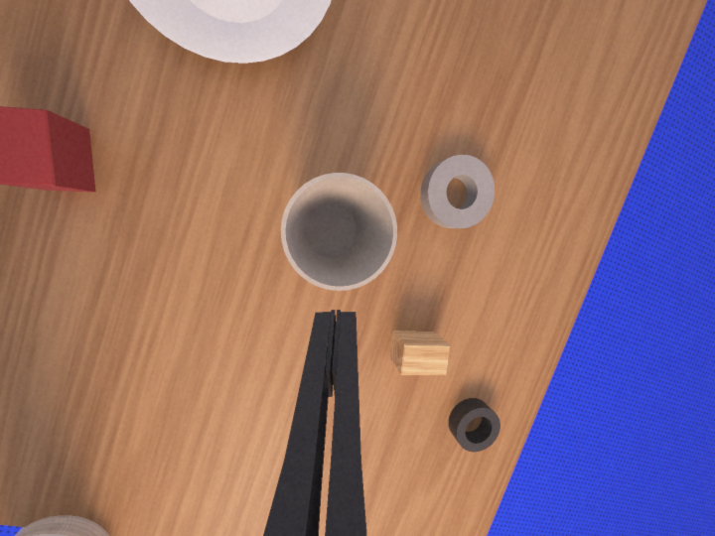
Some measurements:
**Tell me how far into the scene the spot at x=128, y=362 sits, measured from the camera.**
I'd estimate 27.1 cm.

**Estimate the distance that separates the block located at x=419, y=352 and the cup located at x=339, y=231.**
13.6 cm

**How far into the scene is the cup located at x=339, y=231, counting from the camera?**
Somewhere near 28.4 cm.

